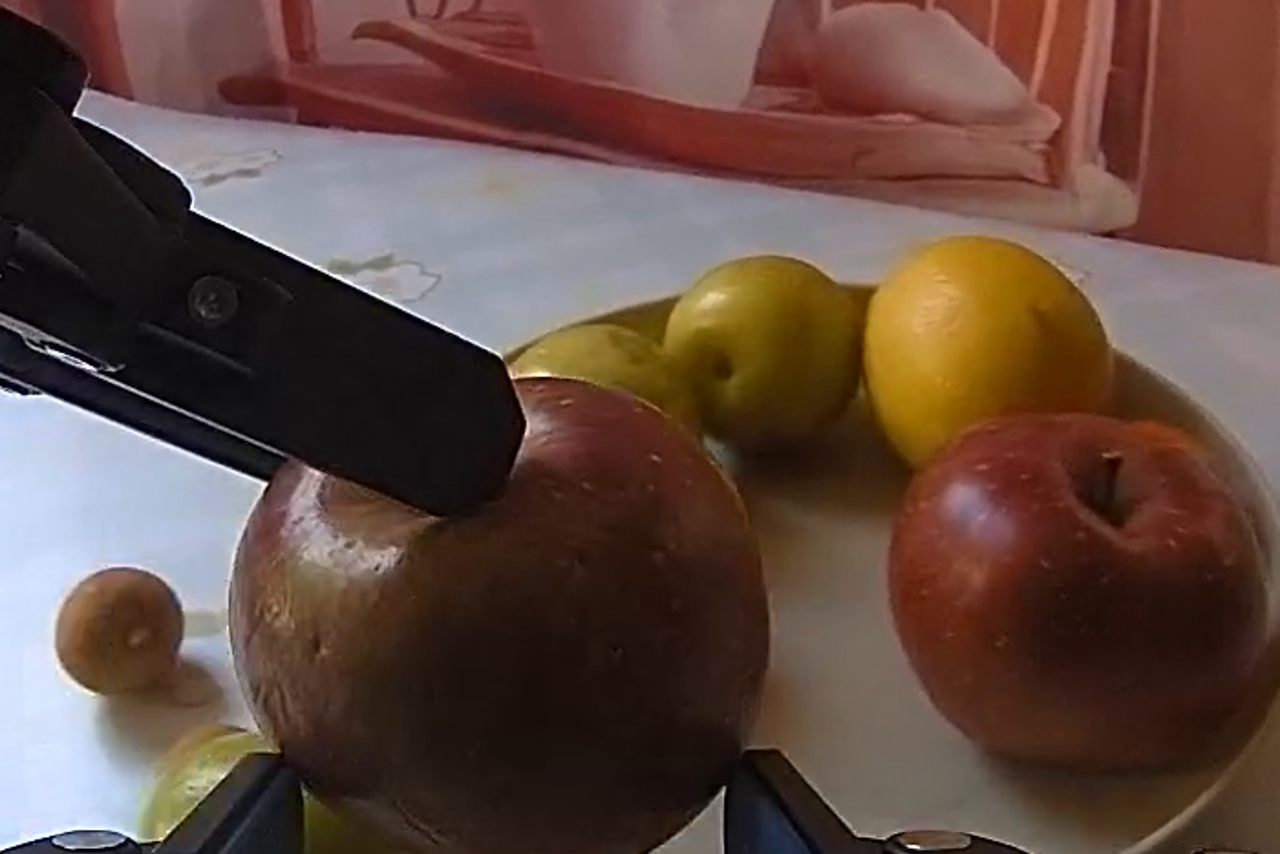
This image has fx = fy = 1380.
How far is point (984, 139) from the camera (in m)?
0.516
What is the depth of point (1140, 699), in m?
0.199
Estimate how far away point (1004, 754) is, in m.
0.226
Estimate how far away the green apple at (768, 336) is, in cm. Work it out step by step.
Physical span ≈ 4.4 cm
Opposite edges: (729, 262), (821, 435)
Span in the image = √((821 - 729)² + (435 - 262)²) = 196 px
Depth = focal length · physical span / span in the image = 1380 · 4.4 / 196 = 31.0 cm
